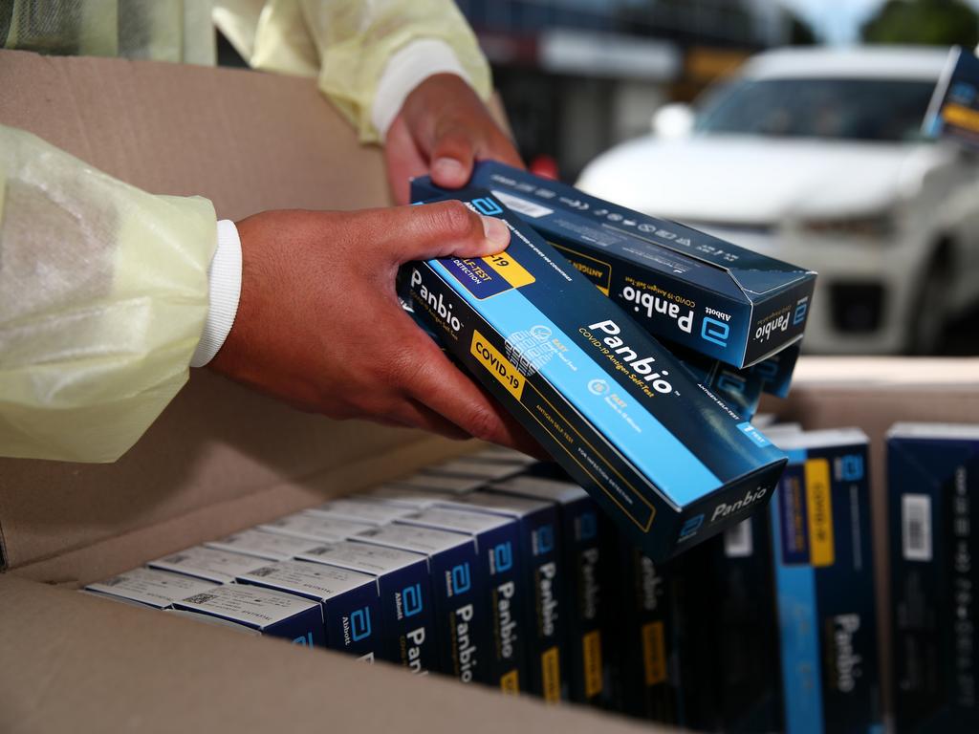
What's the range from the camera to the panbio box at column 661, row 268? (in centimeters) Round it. 67 centimeters
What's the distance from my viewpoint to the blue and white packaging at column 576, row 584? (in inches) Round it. 31 inches
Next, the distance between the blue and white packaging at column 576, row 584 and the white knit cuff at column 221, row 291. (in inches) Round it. 10 inches
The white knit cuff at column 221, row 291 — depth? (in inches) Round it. 26 inches
